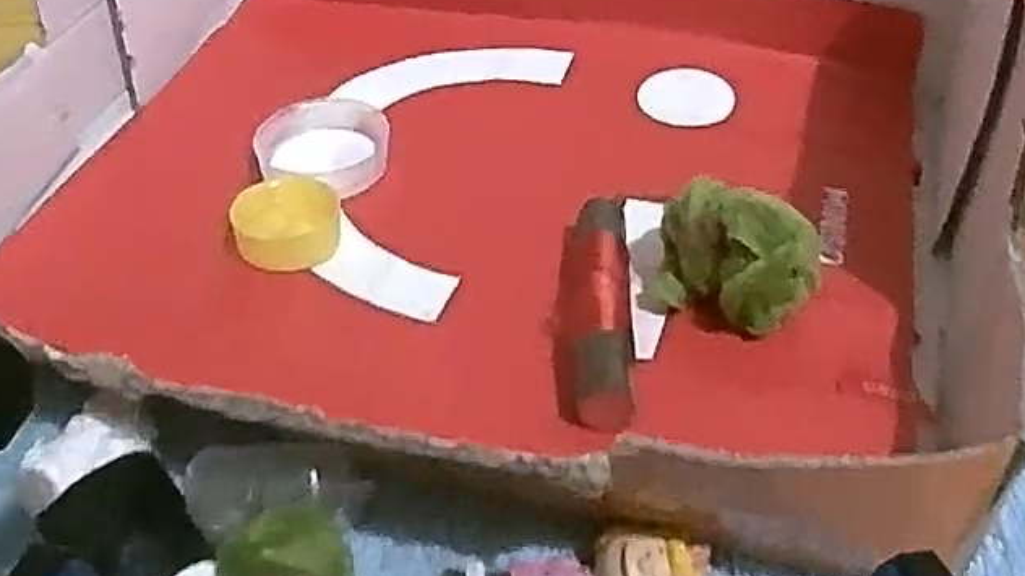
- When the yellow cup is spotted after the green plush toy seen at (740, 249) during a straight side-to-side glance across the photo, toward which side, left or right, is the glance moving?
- Left
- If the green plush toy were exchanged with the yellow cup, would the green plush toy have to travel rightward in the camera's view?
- No
